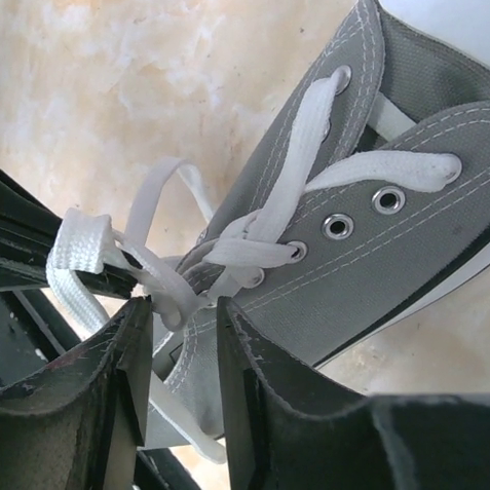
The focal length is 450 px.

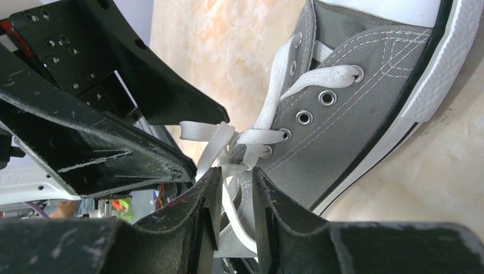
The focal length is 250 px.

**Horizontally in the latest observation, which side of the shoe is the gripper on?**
left

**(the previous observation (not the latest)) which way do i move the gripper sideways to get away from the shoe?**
left

